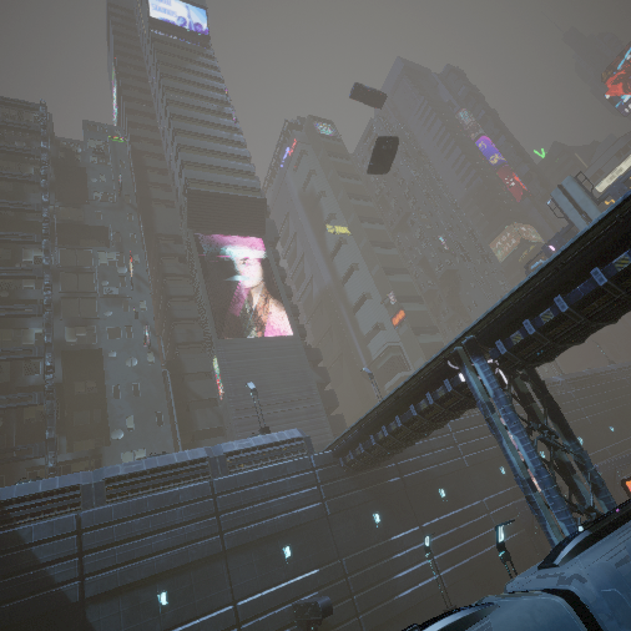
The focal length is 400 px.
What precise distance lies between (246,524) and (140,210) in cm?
4405

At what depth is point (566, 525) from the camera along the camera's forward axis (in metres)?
12.1

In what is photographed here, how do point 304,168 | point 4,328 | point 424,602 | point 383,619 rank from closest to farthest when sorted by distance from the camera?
point 383,619, point 424,602, point 4,328, point 304,168

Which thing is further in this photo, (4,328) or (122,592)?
(4,328)

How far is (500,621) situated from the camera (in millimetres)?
7412

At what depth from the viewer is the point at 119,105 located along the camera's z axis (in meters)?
65.3

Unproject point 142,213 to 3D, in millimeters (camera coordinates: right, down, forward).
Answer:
(-20238, -11857, 49832)

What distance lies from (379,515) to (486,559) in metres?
8.17

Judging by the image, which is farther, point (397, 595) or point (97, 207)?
point (97, 207)

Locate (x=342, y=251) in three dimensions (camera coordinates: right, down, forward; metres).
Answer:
(4.97, -11.08, 70.77)

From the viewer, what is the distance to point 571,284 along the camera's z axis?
12.1 m

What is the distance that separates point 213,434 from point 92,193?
98.5 ft

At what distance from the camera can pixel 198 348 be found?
42.5 metres

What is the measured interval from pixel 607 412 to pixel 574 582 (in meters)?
35.2

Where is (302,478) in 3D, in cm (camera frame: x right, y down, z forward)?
(-72, 977, 2339)

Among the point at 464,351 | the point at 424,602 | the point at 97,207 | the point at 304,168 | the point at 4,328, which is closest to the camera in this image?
the point at 464,351

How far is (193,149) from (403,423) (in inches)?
1778

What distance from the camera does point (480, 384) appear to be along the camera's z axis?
15.3 meters

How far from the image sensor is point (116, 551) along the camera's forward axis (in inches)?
721

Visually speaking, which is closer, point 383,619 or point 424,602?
point 383,619

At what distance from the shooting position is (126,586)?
58.6 feet

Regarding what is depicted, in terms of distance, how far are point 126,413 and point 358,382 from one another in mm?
40695

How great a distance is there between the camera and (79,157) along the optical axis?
4927 centimetres
